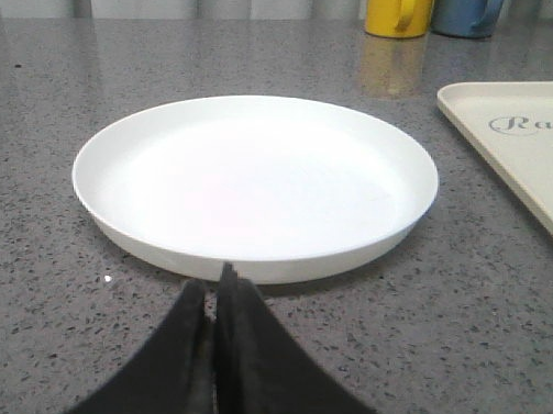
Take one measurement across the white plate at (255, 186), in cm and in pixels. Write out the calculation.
True span ≈ 16.6 cm
Opposite edges: (74, 190), (438, 190)
Apparent span = 438 − 74 = 364 px
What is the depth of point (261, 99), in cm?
36.3
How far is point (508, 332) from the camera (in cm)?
19.6
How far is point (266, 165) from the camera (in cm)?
31.5
